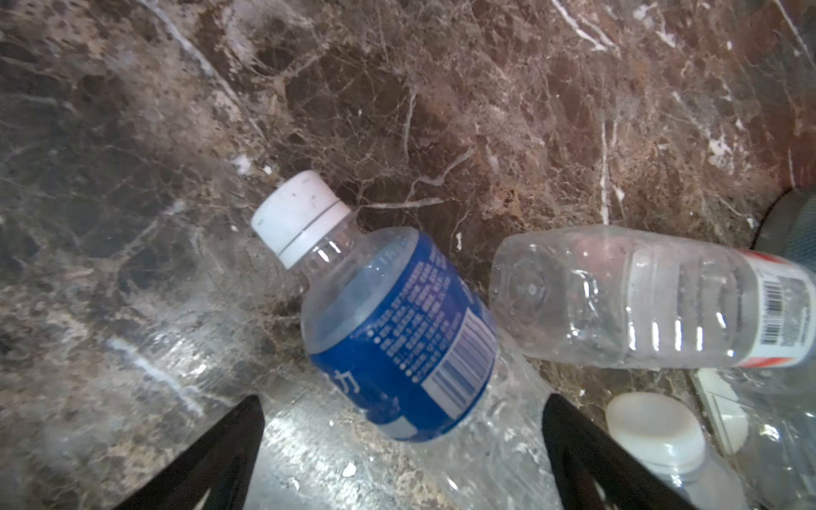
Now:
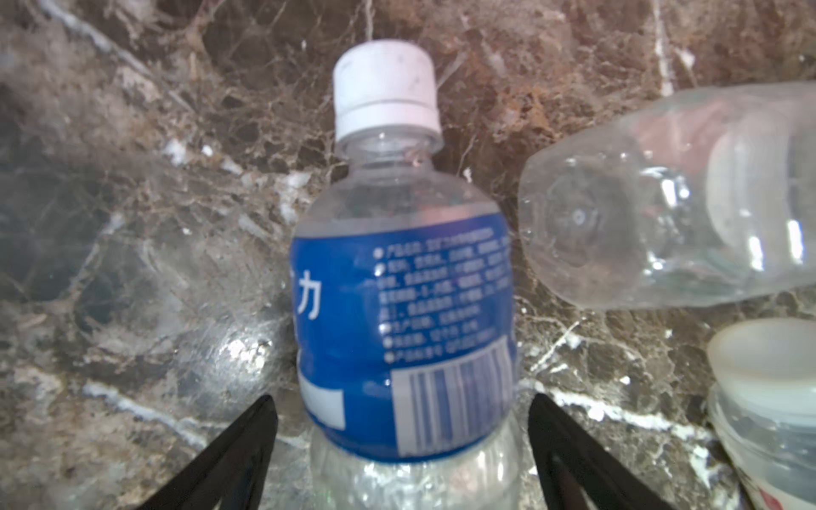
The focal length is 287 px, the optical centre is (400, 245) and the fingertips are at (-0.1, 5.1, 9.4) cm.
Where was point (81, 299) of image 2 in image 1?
[129, 263]
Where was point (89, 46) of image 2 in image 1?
[195, 68]
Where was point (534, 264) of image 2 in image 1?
[495, 316]
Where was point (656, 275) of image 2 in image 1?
[574, 339]
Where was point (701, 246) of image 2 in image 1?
[602, 326]
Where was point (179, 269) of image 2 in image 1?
[219, 257]
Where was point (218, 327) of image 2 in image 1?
[239, 312]
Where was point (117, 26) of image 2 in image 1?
[223, 59]
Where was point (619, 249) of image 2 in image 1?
[554, 317]
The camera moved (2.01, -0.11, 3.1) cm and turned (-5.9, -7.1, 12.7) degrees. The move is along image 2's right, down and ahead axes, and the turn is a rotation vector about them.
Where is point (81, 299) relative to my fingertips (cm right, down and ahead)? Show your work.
Same point in image 1: (129, 263)
Lens distortion: small
Without the rotation = (129, 263) rotated by (5.9, 7.1, -12.7) degrees = (198, 283)
Disparity in x = 198 - 81 = 117 px
Pixels from centre = 198 - 400 = -202 px
Depth = (focal length × move right - pixels from centre × move ahead) / disparity = (287 × 2.01 - (-202) × 3.1) / 117 = (576.87 - (-626.2)) / 117 = 1203.07 / 117 = 10.3 cm
Right of the camera = (x - centre x) × depth / focal length = (81 - 400) × 10.3 / 287 = -11.4 cm
Down from the camera = (y - centre y) × depth / focal length = (299 - 245) × 10.3 / 287 = 1.9 cm
From the fingertips = (right, down, depth) - fingertips = (-11.4, 1.9, 10.3) - (-0.1, 5.1, 9.4) = (-11.3, -3.2, 0.9) cm
Between the fingers? no
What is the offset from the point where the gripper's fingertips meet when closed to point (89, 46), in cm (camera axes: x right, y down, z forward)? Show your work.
Same point in image 1: (195, 68)
Lens distortion: small
Without the rotation = (195, 68) rotated by (5.9, 7.1, -12.7) degrees = (199, 88)
Disparity in x = 199 - 89 = 110 px
Pixels from centre = 199 - 400 = -201 px
Depth = (focal length × move right - pixels from centre × move ahead) / disparity = (287 × 2.01 - (-201) × 3.1) / 110 = (576.87 - (-623.1)) / 110 = 1199.97 / 110 = 10.9 cm
Right of the camera ≈ -11.9 cm
Down from the camera ≈ -7.1 cm
From the fingertips = (right, down, depth) - fingertips = (-11.9, -7.1, 10.9) - (-0.1, 5.1, 9.4) = (-11.8, -12.2, 1.5) cm
Between the fingers? no
